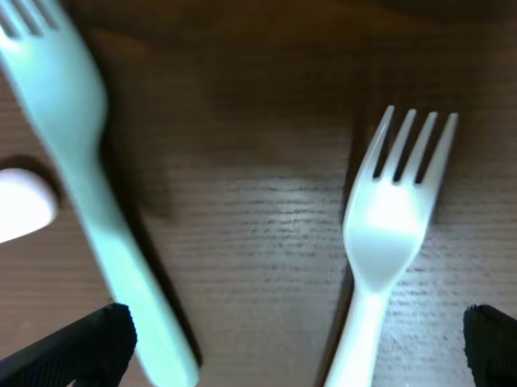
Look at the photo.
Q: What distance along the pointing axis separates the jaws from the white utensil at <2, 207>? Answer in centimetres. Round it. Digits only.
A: 3
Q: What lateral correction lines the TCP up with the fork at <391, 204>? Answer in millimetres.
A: 30 right
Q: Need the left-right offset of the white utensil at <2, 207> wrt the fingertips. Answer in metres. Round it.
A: 0.10 left
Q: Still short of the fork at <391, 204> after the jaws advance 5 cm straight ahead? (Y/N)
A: N
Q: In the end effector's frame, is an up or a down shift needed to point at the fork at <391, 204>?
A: up
